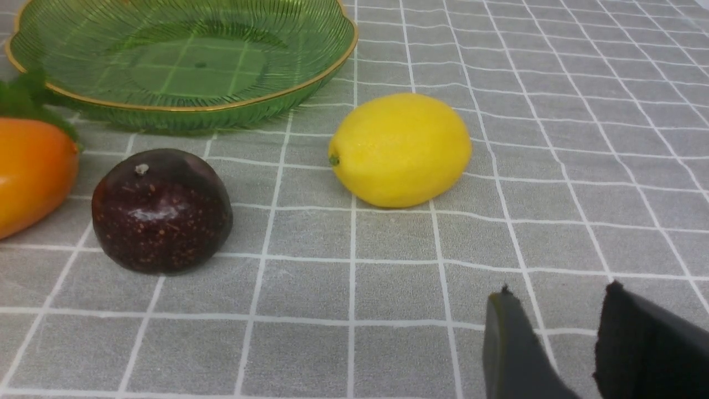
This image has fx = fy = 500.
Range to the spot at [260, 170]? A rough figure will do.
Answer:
about 13 inches
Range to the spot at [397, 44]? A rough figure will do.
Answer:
about 19 inches
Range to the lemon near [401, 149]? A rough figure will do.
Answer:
about 11 inches
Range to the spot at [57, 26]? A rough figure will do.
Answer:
about 15 inches
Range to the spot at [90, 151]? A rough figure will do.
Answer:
about 13 inches
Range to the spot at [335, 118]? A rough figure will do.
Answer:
about 15 inches
